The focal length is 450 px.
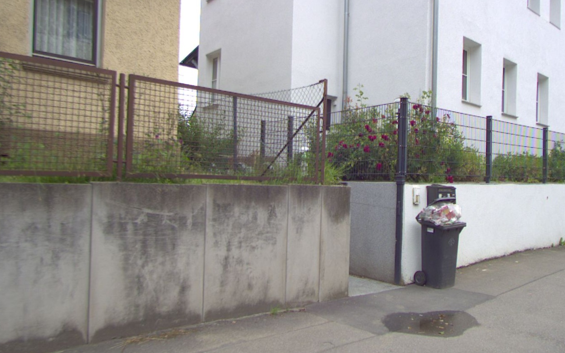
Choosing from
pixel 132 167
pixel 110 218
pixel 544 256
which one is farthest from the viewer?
pixel 544 256

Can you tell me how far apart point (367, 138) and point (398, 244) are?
1.92 metres

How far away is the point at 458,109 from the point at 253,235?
6.49m

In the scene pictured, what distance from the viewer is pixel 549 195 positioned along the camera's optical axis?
9.10 meters

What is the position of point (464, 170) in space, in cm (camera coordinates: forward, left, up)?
(847, -347, 11)

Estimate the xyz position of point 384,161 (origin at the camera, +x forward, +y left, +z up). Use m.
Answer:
(7.54, -1.72, 0.23)

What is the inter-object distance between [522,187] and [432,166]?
2.43 m

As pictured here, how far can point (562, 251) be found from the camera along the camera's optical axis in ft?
27.8

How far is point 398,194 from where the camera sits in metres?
6.24

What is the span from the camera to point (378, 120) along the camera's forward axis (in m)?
7.67

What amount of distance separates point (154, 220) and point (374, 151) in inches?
179

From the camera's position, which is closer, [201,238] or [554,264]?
[201,238]

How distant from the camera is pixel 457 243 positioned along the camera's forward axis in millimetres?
5891

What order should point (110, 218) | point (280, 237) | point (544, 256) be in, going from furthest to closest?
1. point (544, 256)
2. point (280, 237)
3. point (110, 218)

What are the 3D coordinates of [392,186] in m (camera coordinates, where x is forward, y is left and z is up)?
(6.32, -1.57, -0.14)

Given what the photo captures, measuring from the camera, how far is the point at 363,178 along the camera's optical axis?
8.34 m

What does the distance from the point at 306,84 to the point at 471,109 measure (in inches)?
142

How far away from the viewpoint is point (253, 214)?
454 cm

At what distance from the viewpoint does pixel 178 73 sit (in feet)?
22.8

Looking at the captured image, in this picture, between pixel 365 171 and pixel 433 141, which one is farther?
pixel 365 171

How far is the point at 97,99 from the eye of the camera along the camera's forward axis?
6.19m

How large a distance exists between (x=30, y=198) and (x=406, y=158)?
5.81 metres
